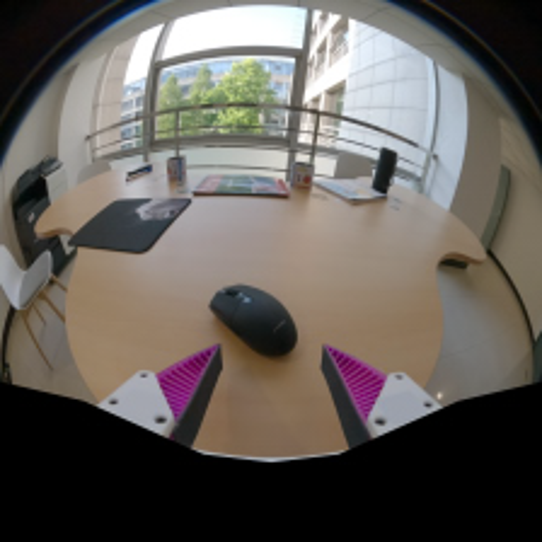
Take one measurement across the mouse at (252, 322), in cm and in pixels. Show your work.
Physical span ≈ 5.1 cm
Edge pixels: (240, 335), (274, 301)
Span in pixels = sqrt((274 - 240)^2 + (335 - 301)^2) = 48 px
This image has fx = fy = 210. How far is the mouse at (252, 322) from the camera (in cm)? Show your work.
Depth = focal length * physical span / span in pixels = 210 * 5.1 / 48 = 22.3 cm
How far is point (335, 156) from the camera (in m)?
1.730
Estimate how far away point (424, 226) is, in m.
0.585
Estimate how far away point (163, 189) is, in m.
0.581
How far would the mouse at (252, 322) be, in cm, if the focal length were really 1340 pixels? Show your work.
Depth = focal length * physical span / span in pixels = 1340 * 5.1 / 48 = 142.4 cm
